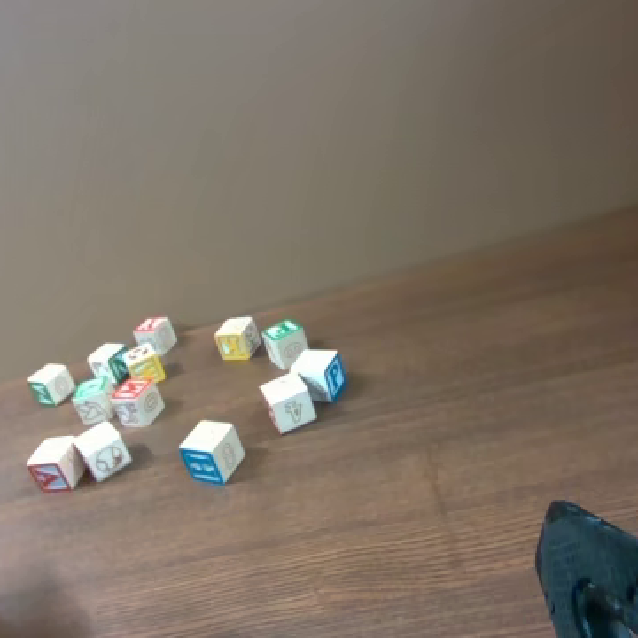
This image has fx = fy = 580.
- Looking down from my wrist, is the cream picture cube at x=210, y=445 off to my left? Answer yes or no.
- Yes
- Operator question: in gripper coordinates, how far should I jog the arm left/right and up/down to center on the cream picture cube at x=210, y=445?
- Left by 1.5 inches; down by 6.7 inches
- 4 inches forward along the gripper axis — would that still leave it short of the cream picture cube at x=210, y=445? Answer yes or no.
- Yes
